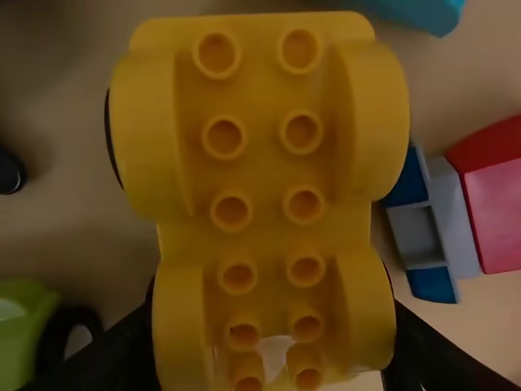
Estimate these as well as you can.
Which of these two is farther away from the gripper's fingertips: the blue block @ <431, 284> or the red block @ <485, 159>? Answer: the red block
In this gripper-camera shot, is the yellow wheeled block @ <259, 126> positioned more than 10 cm from the fingertips, measured point to point? Reply YES or NO. Answer: NO
